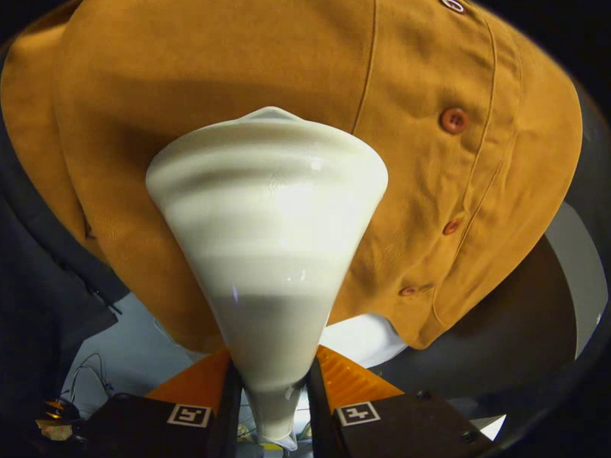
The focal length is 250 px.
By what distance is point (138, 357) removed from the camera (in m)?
0.822

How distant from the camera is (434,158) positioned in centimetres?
11.3

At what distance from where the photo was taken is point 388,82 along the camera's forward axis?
8.4 cm

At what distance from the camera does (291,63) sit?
2.90 inches

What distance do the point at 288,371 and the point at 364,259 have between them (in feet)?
0.309

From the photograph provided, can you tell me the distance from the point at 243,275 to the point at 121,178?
7.9 cm

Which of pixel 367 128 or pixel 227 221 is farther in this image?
pixel 367 128

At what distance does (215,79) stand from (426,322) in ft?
0.952

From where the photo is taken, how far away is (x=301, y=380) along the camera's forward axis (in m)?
0.101

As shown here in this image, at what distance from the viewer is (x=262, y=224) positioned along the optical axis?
2.98 inches

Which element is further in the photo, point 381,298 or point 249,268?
point 381,298

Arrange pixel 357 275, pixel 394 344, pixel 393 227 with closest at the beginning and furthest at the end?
pixel 393 227, pixel 357 275, pixel 394 344

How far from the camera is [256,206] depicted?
0.074 metres

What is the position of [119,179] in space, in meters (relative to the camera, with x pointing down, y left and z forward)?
(-0.029, 0.085, 0.089)

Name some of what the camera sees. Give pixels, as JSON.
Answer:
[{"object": "mustard shirt", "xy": [209, 59]}]

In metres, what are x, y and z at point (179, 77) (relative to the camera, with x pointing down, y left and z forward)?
(-0.067, 0.044, 0.067)

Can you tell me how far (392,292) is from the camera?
192mm

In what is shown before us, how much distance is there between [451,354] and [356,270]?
0.246 metres
